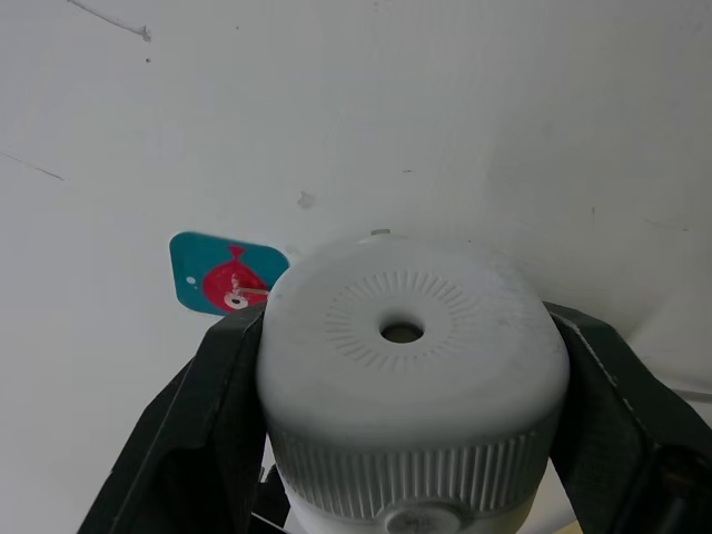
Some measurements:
camera-to-point at 206,68 distance: 0.22 metres
estimated depth of the point at 415,195: 0.26 metres
closer one (the point at 231,146, the point at 233,374): the point at 233,374
camera range to the point at 364,124: 0.24 metres
the point at 197,28 camera distance: 0.21 metres
point-to-point distance the point at 364,124–the point at 197,28: 0.10 metres
distance camera to the point at 240,155: 0.26 metres
